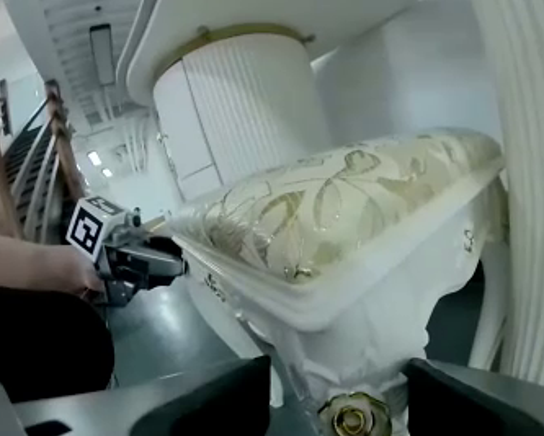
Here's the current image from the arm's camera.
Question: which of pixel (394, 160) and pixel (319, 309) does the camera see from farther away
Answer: pixel (394, 160)

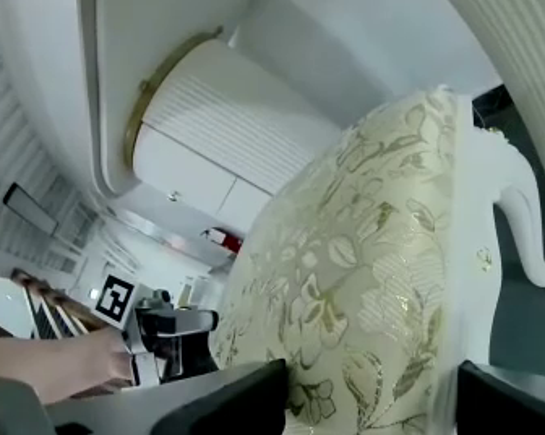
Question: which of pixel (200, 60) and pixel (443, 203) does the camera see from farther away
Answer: pixel (200, 60)

